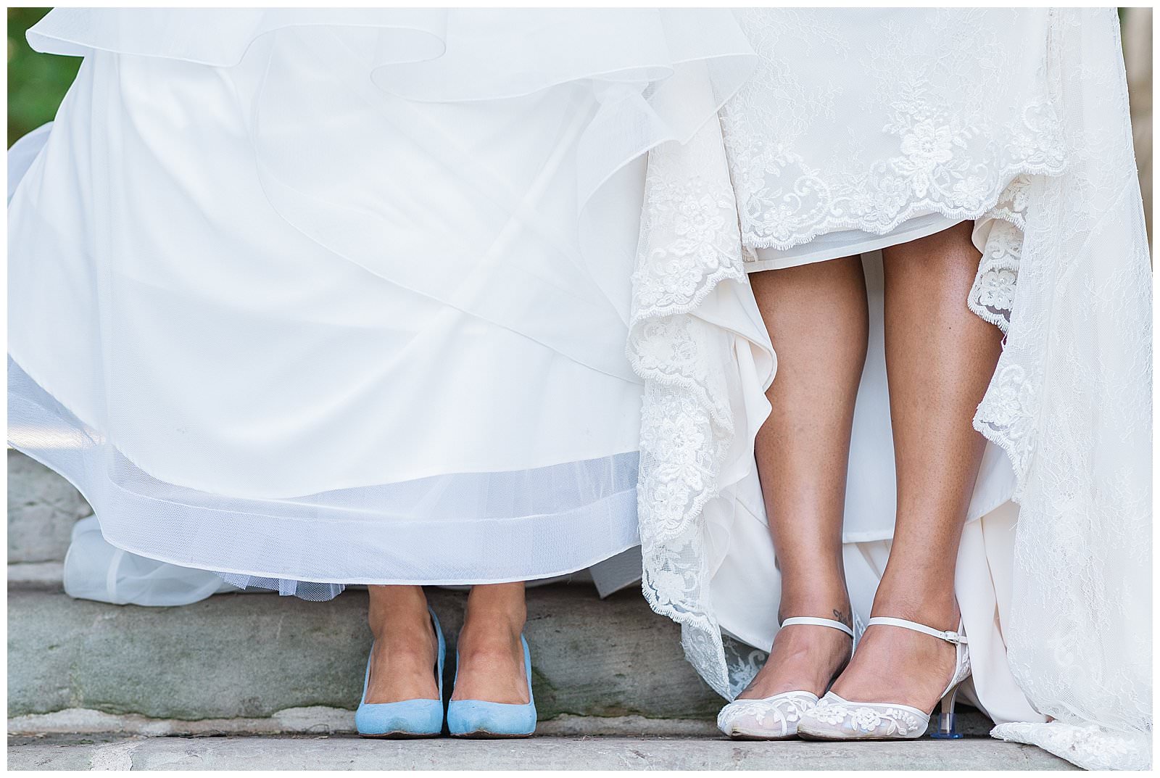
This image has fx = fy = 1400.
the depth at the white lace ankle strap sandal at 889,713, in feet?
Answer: 4.4
